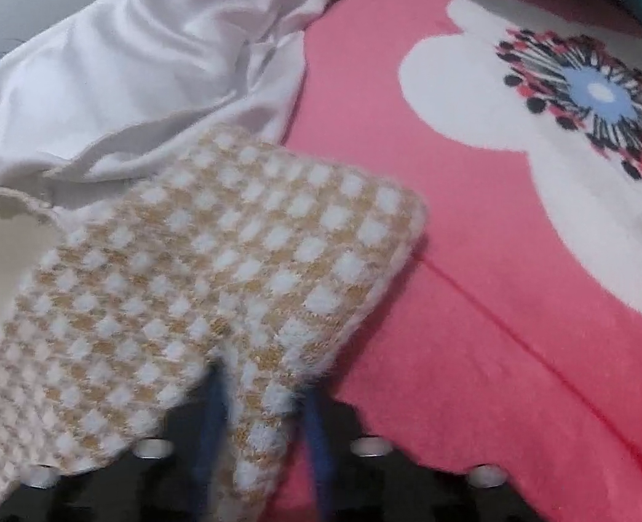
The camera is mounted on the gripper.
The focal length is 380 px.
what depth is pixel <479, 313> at Around 11.1 centimeters.
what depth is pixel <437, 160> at Around 13.7 centimeters.
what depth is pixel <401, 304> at Around 12.1 centimeters.
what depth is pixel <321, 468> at Around 7.0 centimeters.
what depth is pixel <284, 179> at Around 13.7 centimeters.
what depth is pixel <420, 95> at Around 15.4 centimeters.
